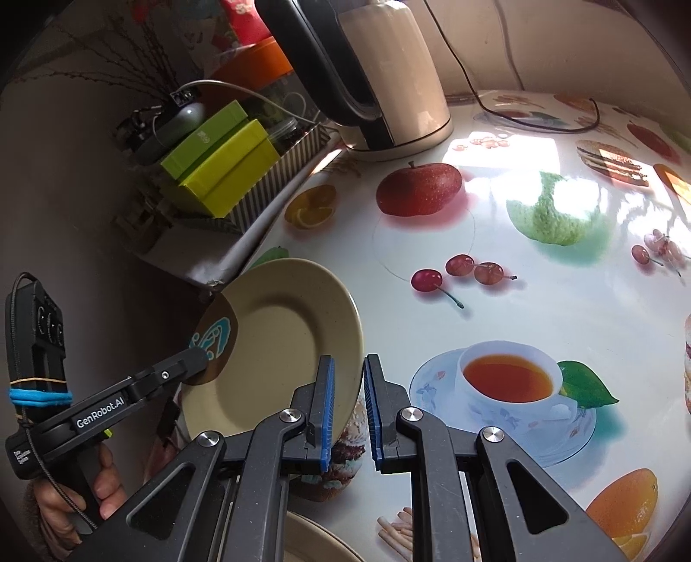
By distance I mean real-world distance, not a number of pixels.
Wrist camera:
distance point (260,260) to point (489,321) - 22.2 centimeters
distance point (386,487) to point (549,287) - 14.9 centimeters
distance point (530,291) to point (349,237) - 15.1 centimeters
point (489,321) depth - 13.7 centimeters
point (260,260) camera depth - 26.7 centimeters
